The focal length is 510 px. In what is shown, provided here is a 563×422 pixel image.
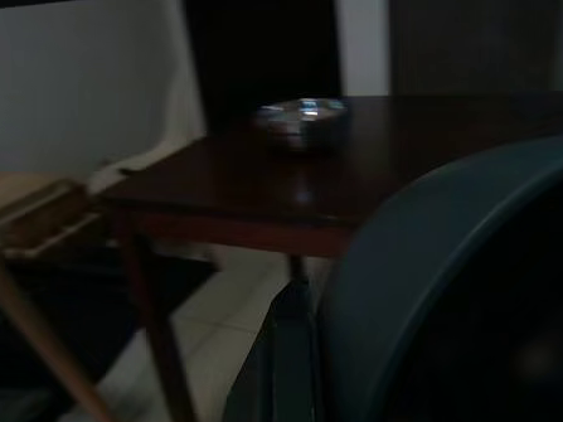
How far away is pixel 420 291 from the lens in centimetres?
6.8

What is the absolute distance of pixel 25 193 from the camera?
2.630ft

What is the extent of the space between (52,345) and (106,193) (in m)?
0.34

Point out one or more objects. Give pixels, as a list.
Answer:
- plate [494, 344]

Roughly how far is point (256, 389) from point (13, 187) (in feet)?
2.90

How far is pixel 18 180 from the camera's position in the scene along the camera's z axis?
0.86m

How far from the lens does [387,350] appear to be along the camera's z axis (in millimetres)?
68

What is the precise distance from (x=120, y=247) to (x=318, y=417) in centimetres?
77.9

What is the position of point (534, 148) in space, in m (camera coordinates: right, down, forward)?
(0.038, -0.010, 0.079)

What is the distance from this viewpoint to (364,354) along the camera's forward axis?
0.07 meters

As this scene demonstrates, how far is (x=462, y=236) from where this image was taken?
67mm

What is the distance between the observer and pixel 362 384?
0.07m

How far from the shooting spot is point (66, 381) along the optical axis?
948mm

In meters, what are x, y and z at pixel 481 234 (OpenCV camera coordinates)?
(0.026, 0.003, 0.066)
